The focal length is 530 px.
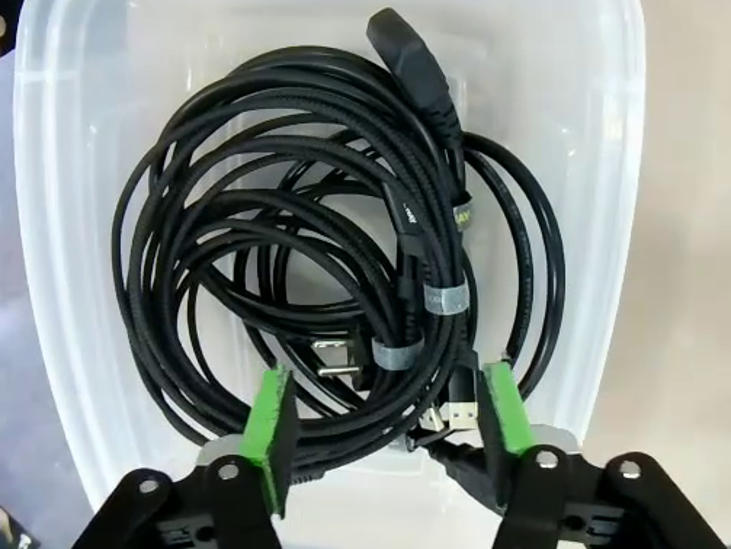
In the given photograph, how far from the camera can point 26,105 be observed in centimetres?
15.6

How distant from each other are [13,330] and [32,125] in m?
1.725

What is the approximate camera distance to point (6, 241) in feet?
4.517

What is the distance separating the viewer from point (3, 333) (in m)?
1.508

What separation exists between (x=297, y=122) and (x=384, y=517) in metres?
0.275

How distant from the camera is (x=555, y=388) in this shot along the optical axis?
0.179 m

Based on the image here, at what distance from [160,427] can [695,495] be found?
0.372 metres

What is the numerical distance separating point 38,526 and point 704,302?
260.6 centimetres

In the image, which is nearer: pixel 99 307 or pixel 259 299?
pixel 99 307

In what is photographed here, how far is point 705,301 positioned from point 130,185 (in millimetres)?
309

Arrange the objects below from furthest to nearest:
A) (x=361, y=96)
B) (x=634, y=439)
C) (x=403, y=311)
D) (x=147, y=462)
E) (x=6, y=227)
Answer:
1. (x=6, y=227)
2. (x=634, y=439)
3. (x=147, y=462)
4. (x=403, y=311)
5. (x=361, y=96)

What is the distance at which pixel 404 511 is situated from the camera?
0.345 metres

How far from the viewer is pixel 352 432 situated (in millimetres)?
221

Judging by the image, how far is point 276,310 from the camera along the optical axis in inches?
10.15

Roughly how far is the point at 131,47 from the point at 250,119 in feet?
0.219

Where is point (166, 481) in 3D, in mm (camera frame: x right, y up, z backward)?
(-41, -43, -98)

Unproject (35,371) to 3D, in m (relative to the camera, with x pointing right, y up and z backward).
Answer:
(-1.133, -0.334, -1.539)

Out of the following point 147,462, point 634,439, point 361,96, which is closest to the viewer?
point 361,96

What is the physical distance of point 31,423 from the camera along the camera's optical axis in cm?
164.0

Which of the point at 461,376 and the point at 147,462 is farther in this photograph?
the point at 147,462

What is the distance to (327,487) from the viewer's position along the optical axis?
345 mm

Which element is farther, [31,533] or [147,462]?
[31,533]

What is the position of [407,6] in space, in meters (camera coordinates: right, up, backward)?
(0.019, 0.125, -0.223)
